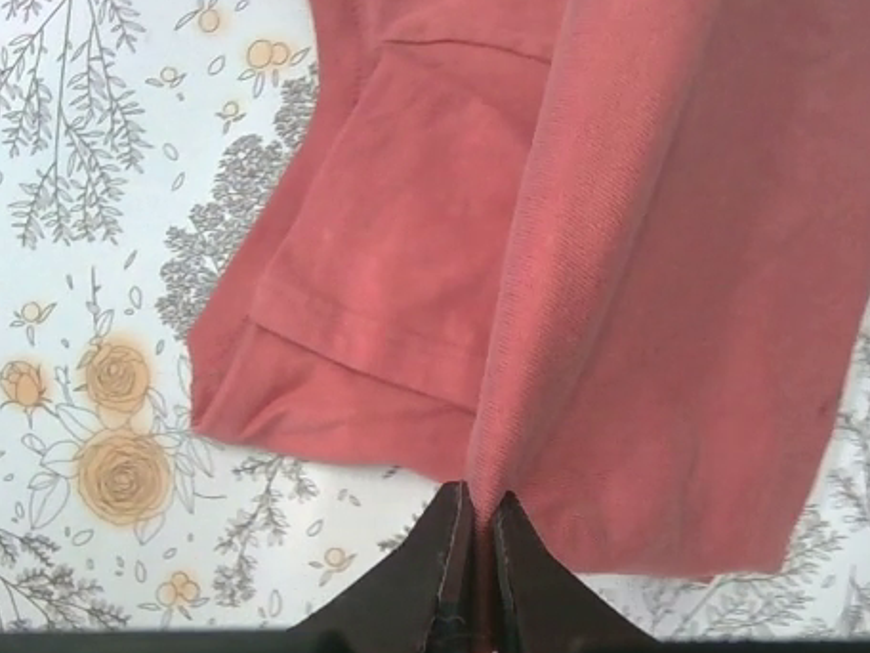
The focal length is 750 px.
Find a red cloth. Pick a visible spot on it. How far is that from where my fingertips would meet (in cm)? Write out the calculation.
Where the fingertips would meet: at (477, 504), depth ≈ 14.9 cm
Red cloth: at (558, 264), depth ≈ 15.1 cm
Ahead = object depth - fingertip depth = 15.1 - 14.9 = 0.2 cm
Right of the fingertips ≈ 1.6 cm
Down from the fingertips ≈ -4.8 cm
Straight-line distance = √(ahead² + right² + down²) = √(0.2² + 1.6² + (-4.8)²) = 5.1 cm
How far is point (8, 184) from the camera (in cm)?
29.8
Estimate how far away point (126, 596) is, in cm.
30.8
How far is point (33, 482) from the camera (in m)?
0.305
